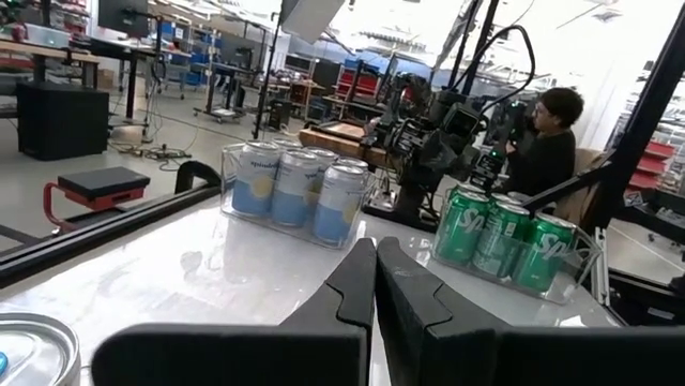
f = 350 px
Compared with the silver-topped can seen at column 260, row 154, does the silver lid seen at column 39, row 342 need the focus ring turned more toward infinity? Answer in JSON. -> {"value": "no"}
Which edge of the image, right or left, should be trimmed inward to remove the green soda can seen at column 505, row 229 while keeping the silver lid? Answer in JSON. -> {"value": "right"}
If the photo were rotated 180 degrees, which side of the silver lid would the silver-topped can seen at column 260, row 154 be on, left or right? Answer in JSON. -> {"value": "left"}
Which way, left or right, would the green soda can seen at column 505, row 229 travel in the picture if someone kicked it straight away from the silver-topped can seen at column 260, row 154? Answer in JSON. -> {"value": "right"}
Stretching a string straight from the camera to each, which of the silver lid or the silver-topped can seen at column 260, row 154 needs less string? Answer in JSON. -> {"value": "the silver lid"}
